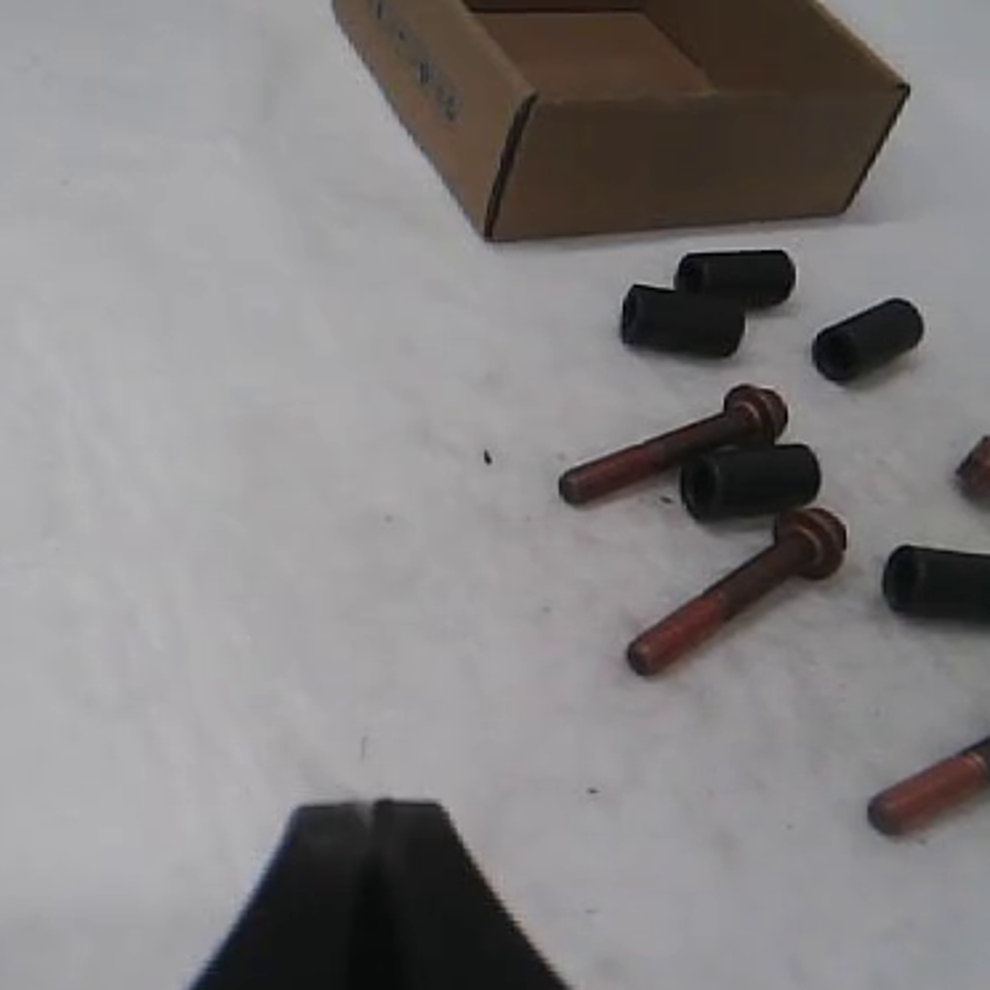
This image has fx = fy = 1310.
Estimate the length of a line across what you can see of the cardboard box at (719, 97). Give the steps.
Real span ≈ 17.2 cm
Endpoints: (387, 97), (906, 97)
Span in pixels = 906 - 387 = 519 px
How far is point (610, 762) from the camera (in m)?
0.288
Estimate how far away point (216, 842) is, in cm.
25.7
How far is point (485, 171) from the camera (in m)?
0.409
